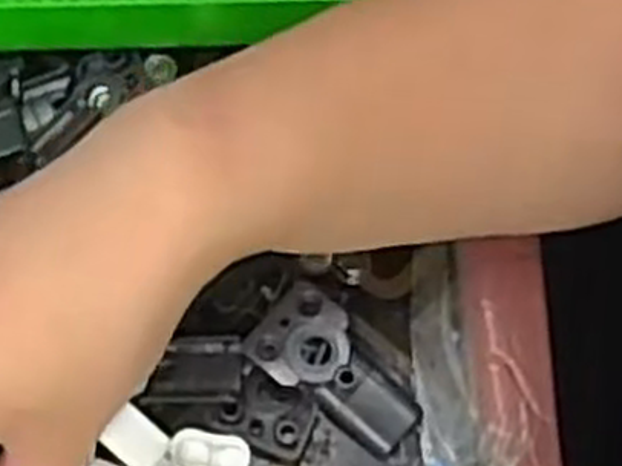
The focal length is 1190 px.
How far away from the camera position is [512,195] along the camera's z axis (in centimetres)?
37.6

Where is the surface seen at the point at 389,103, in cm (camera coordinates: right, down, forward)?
(2.2, -3.7, 33.9)

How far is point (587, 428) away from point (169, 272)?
0.898ft

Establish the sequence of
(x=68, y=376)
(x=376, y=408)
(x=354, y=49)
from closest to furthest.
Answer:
(x=68, y=376) → (x=354, y=49) → (x=376, y=408)

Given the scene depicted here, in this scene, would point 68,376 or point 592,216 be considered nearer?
point 68,376

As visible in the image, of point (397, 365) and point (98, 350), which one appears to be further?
point (397, 365)

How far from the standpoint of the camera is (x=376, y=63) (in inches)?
13.46

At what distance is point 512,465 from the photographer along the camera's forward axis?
390 millimetres

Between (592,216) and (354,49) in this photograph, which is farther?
(592,216)

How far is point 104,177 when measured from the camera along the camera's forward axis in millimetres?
316

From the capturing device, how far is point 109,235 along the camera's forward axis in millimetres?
311

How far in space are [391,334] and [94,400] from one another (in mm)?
128

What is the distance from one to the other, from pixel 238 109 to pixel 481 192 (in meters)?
0.087

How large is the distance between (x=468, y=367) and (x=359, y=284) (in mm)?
49

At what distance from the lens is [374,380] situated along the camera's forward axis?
0.397 m

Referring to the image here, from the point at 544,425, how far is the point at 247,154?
14.9 centimetres

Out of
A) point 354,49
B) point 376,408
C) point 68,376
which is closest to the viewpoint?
point 68,376

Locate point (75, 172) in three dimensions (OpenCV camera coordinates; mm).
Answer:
(-64, -16, 323)

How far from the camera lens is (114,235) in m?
0.311

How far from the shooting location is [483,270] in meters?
0.410

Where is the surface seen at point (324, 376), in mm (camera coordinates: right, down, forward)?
(4, 47, 392)

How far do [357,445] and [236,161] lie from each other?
4.97 inches

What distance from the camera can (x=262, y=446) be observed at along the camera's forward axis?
39.3 centimetres
